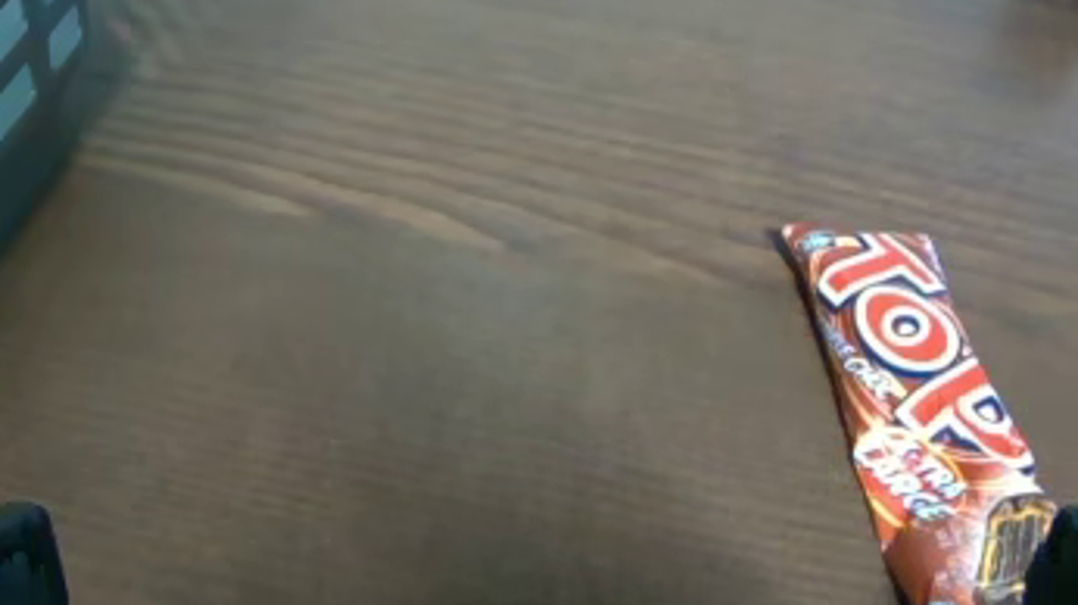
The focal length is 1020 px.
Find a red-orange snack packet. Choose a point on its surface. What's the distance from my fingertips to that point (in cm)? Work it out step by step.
Where the fingertips would meet: at (524, 563), depth ≈ 9.5 cm
Red-orange snack packet: at (961, 509), depth ≈ 24.5 cm
Ahead = object depth - fingertip depth = 24.5 - 9.5 = 15.0 cm
Right of the fingertips ≈ 10.5 cm
Down from the fingertips ≈ 4.1 cm
Straight-line distance = √(ahead² + right² + down²) = √(15.0² + 10.5² + 4.1²) = 18.8 cm
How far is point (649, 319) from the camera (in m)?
0.308
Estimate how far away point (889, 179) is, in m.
0.372
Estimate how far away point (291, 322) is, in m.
0.291
